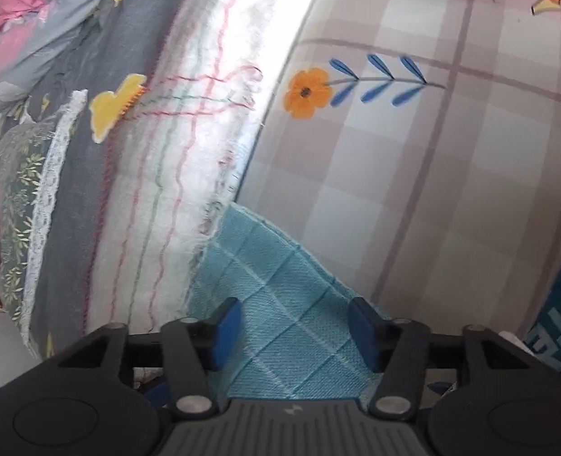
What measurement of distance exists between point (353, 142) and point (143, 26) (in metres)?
0.230

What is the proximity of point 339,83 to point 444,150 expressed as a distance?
76 mm

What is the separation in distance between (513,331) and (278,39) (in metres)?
0.212

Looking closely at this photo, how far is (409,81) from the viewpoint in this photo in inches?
6.67

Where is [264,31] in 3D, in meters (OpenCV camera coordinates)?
(-0.011, -0.117, 0.177)

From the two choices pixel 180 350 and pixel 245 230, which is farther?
pixel 245 230

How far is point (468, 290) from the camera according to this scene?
146mm

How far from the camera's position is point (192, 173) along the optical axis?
0.605 ft

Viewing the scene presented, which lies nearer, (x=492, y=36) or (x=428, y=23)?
(x=492, y=36)

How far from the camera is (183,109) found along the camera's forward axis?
0.592 ft

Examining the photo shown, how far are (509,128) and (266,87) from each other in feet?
0.465

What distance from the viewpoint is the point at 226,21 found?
16.9 cm

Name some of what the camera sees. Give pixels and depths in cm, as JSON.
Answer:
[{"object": "checked sheet", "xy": [447, 166], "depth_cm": 15.7}]

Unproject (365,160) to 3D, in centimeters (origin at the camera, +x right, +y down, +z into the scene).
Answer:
(4.7, -3.7, 18.0)

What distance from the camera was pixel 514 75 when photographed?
137 mm

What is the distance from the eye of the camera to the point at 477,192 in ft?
0.485

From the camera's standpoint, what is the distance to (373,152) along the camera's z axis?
0.584ft

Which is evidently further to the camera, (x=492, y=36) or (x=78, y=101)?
(x=78, y=101)
